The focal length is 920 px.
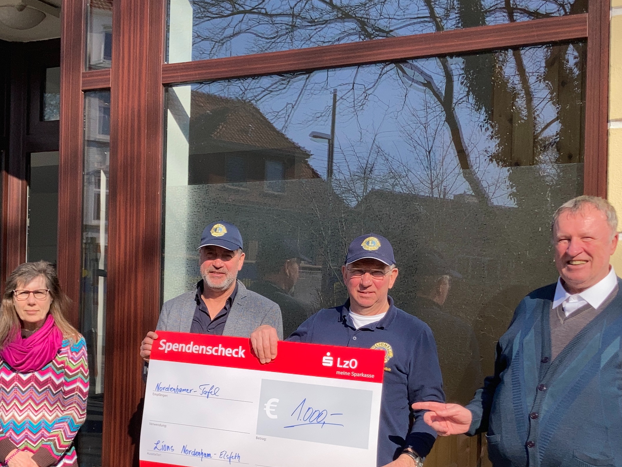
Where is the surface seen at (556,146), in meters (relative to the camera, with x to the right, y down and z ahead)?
(1.06, -0.37, 4.04)

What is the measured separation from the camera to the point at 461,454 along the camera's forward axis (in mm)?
4160

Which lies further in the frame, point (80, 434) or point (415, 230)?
point (80, 434)

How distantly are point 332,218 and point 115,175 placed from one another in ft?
4.17

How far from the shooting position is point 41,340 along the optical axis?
4.22 metres

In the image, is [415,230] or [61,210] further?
[61,210]

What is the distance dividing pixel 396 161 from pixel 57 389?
1.94m

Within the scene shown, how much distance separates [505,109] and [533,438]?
1.61m

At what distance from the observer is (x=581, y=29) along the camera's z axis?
400 centimetres

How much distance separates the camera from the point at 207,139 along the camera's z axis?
4.92m

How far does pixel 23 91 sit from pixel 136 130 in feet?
8.60

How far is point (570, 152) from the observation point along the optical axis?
157 inches

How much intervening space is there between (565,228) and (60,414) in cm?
244

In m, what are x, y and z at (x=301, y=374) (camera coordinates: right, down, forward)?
(-0.04, 0.59, 3.78)

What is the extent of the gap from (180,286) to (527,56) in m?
2.09

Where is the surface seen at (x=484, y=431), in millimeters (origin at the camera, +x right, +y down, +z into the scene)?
(734, 838, 3842)

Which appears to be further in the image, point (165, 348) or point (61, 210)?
point (61, 210)

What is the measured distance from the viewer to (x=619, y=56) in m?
3.88

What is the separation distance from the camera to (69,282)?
16.6 feet

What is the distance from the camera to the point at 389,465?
141 inches

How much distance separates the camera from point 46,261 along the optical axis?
5152mm
